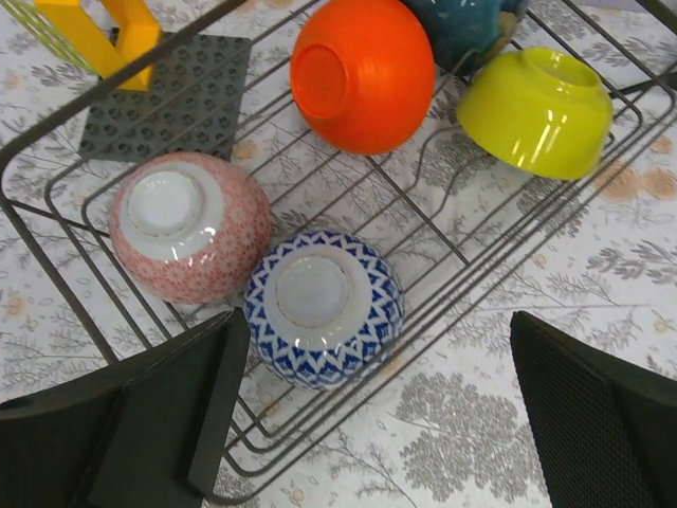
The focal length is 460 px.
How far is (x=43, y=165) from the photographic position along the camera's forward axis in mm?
415

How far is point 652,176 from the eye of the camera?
1.208 ft

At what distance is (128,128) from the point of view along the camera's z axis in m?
0.40

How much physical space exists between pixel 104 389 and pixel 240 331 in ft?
0.21

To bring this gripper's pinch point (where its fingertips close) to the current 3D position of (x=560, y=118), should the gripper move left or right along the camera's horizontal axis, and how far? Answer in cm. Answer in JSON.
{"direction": "right", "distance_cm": 12.9}

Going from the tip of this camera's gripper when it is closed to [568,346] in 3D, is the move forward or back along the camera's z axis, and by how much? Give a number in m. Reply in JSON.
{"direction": "back", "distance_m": 0.047}

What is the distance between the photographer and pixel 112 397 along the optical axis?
8.1 cm

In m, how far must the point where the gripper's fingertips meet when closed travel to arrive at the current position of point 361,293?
0.14

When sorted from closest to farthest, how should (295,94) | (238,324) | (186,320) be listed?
(238,324), (295,94), (186,320)

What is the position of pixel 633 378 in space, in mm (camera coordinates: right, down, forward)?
(57, 24, 82)

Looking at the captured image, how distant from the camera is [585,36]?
409 mm

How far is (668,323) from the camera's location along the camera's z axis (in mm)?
336

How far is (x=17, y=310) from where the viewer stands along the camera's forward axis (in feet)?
1.25

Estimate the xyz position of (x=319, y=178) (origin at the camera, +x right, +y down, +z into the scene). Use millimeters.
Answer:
(-15, -64, 392)

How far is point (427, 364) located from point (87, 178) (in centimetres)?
32.6

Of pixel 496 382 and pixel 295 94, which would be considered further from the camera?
pixel 496 382

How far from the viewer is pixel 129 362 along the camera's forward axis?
0.335 feet

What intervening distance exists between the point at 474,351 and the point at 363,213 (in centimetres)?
14.3

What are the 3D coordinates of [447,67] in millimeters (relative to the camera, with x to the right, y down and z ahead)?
(81, -137, 328)

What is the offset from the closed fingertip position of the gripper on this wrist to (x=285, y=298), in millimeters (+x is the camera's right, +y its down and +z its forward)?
(-45, 7, 135)

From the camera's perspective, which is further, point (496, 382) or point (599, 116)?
point (496, 382)

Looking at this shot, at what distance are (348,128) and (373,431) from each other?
21.9cm

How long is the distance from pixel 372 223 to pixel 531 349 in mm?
261

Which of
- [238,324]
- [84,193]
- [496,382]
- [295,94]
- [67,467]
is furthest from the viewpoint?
[84,193]

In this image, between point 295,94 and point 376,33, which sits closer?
point 376,33

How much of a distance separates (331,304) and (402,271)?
10.3 centimetres

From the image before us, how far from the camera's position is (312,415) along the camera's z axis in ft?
1.11
